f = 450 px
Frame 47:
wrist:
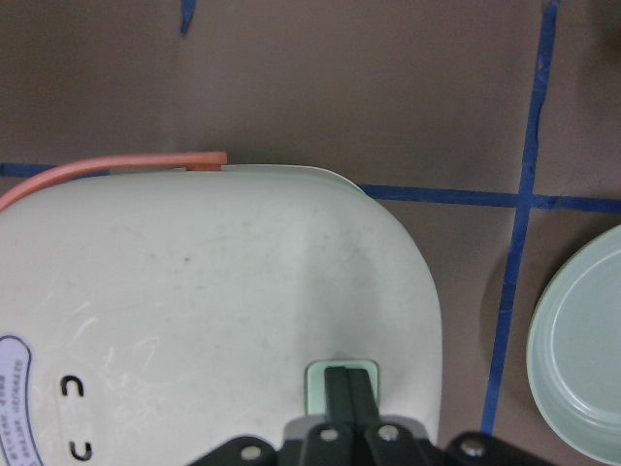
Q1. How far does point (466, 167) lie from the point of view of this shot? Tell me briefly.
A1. 32.2 centimetres, roughly.

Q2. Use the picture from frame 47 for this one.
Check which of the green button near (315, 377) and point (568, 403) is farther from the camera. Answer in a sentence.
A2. I think point (568, 403).

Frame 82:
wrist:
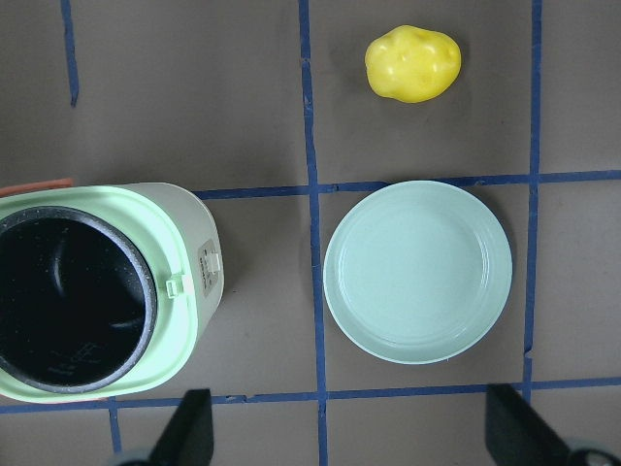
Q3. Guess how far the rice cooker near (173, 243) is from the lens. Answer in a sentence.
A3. It's roughly 33.4 centimetres from the lens.

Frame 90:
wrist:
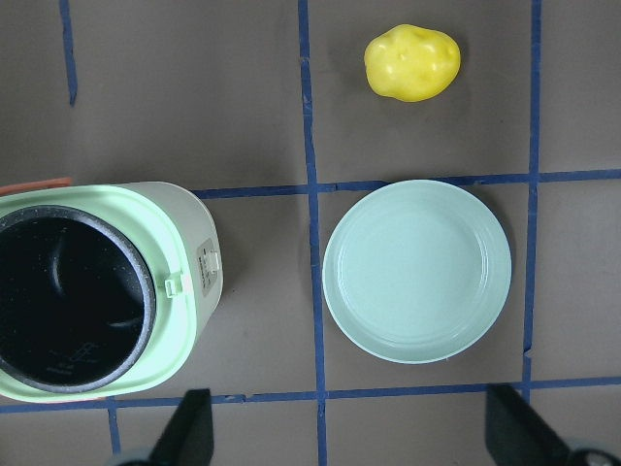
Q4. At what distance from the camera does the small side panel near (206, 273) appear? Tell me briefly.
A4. Around 38.6 centimetres.

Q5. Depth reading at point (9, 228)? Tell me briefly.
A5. Roughly 31.6 centimetres.

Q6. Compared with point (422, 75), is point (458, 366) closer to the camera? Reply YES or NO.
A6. NO.

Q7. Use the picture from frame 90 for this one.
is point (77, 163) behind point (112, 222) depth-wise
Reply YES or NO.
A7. YES.

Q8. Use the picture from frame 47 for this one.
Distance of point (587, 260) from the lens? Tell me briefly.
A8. Depth: 31.3 centimetres.

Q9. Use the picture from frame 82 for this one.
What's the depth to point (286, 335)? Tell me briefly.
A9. Around 51.6 centimetres.

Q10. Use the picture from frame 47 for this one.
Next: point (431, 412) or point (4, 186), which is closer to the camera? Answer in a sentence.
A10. Point (431, 412) is closest.

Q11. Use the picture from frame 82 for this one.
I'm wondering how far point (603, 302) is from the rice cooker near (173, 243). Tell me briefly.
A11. Straight line: 47.2 centimetres.

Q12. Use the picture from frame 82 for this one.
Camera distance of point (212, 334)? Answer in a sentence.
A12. I'd estimate 51.5 centimetres.

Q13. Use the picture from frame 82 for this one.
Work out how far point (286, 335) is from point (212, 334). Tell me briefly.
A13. Around 8.5 centimetres, point to point.

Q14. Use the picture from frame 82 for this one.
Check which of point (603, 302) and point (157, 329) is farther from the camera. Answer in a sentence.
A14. Point (603, 302) is further.

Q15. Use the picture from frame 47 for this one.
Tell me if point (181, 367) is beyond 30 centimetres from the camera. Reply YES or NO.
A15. NO.

